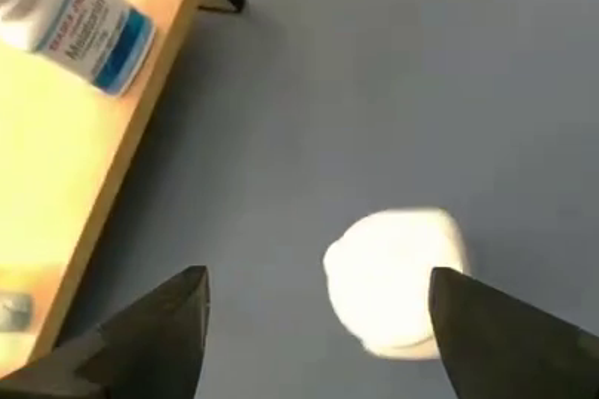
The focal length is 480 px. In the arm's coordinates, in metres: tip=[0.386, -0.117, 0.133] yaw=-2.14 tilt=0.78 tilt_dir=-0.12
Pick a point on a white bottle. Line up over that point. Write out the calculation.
White bottle: pixel (51, 8)
Where the gripper would land: (360, 304)
Error right in the picture ≈ -0.127 m
Error up in the picture ≈ 0.134 m
Picture right, in the arm's axes = (cos(yaw), sin(yaw)) = (cos(-2.14), sin(-2.14)) = (-0.539, -0.842)
Picture up, in the arm's axes = (-sin(yaw), cos(yaw)) = (0.842, -0.539)
Move = error right × picture right + error up × picture up = -0.127 × (-0.539, -0.842) + 0.134 × (0.842, -0.539) = (0.181, 0.035) m
Target = tip + move = (0.386, -0.117) + (0.181, 0.035) = (0.567, -0.082) m
Length of the move = √(0.181² + 0.035²) = 0.184 m
Already lined up (within 0.02 m)? 0.184 ≥ 0.02, so no
